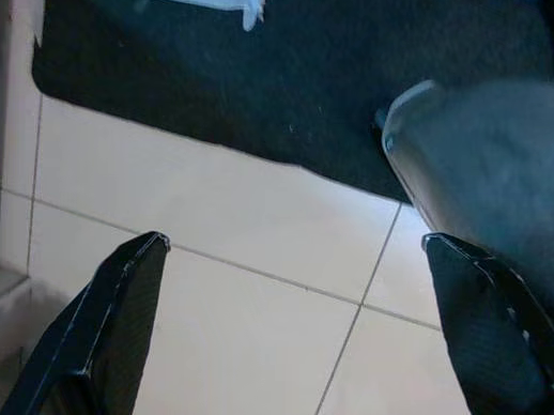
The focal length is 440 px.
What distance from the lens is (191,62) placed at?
1.873 ft

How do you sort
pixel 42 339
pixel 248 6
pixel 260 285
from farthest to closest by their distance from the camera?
pixel 260 285 > pixel 248 6 > pixel 42 339

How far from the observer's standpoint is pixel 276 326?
67.4 centimetres

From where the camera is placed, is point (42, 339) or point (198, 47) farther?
point (198, 47)

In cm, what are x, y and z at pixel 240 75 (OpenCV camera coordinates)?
(-4.9, -17.6, 56.6)

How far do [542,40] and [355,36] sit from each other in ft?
0.710

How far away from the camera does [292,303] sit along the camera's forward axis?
25.81 inches

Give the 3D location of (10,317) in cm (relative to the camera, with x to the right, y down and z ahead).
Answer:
(-42.4, 17.4, 67.9)

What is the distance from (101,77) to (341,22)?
34.2 centimetres

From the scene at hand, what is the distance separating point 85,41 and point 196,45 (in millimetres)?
165

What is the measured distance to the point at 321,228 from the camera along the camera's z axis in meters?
0.610

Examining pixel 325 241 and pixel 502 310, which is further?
pixel 325 241

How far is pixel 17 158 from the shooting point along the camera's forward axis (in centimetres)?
67.0

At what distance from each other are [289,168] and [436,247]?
492mm

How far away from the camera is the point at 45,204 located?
2.259ft

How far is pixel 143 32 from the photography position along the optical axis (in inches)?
22.41

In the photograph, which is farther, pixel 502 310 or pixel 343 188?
pixel 343 188

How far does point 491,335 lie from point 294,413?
28.07 inches

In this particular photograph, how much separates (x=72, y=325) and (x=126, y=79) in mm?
586

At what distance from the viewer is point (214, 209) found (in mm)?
628

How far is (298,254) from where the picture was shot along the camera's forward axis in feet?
2.060

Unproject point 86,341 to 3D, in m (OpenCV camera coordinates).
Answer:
(-0.031, 0.022, 0.069)

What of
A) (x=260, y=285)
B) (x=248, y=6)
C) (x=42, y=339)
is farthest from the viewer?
(x=260, y=285)
